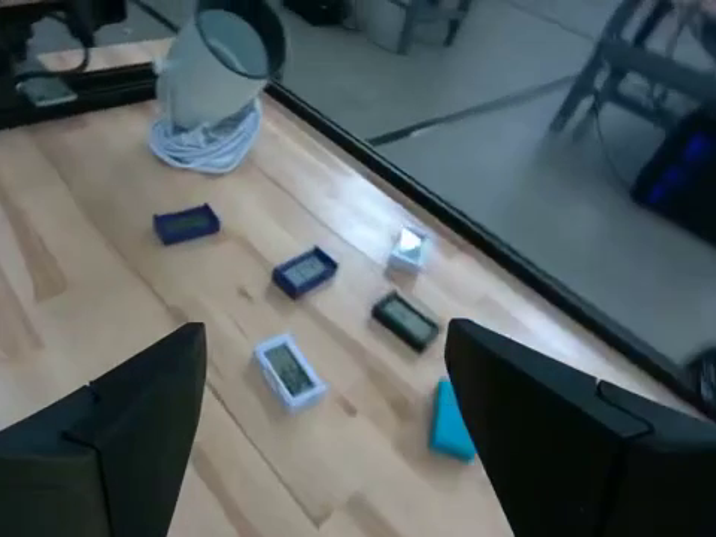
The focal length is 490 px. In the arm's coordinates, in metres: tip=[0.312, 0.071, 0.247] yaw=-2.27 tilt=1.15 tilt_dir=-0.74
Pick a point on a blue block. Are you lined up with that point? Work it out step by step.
Blue block: at (449, 442)
Spot straight below the gripper: below the picture
Gap right in the picture ≈ 0.137 m
Gap up in the picture ≈ 0.107 m
Picture right, in the arm's axes = (cos(yaw), sin(yaw)) = (cos(-2.27), sin(-2.27)) = (-0.644, -0.765)
Picture up, in the arm's axes = (-sin(yaw), cos(yaw)) = (0.765, -0.644)
Move = gap right · picture right + gap up · picture up = 0.137 · (-0.644, -0.765) + 0.107 · (0.765, -0.644) = (-0.006, -0.174) m
Goal = tip + move = (0.312, 0.071) + (-0.006, -0.174) = (0.306, -0.103) m
Length of the move = √((-0.006)² + (-0.174)²) = 0.174 m
Lined up (within 0.02 m)? 0.174 ≥ 0.02, so no
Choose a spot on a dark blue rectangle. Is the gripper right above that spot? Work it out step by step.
Dark blue rectangle: at (167, 223)
Spot straight below the gripper: below the picture
Gap right in the picture ≈ -0.118 m
Gap up in the picture ≈ 0.320 m
Picture right, in the arm's axes = (cos(yaw), sin(yaw)) = (cos(-2.27), sin(-2.27)) = (-0.644, -0.765)
Picture up, in the arm's axes = (-sin(yaw), cos(yaw)) = (0.765, -0.644)
Move = gap right · picture right + gap up · picture up = -0.118 · (-0.644, -0.765) + 0.320 · (0.765, -0.644) = (0.321, -0.116) m
Goal = tip + move = (0.312, 0.071) + (0.321, -0.116) = (0.633, -0.045) m
Length of the move = √(0.321² + (-0.116)²) = 0.341 m
Lined up (within 0.02 m)? 0.341 ≥ 0.02, so no
